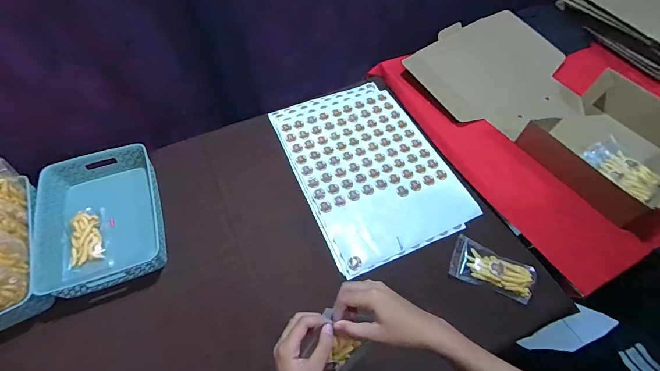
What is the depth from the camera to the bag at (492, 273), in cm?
69.2
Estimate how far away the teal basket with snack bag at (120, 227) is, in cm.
72.6
